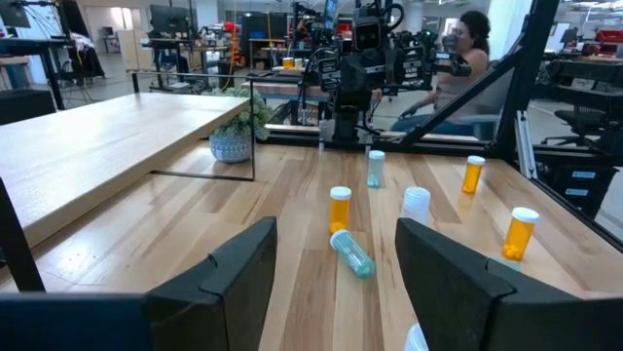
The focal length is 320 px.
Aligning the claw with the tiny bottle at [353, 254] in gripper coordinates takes 35 mm to the right and 150 mm down.
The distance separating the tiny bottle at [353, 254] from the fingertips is 262 mm.
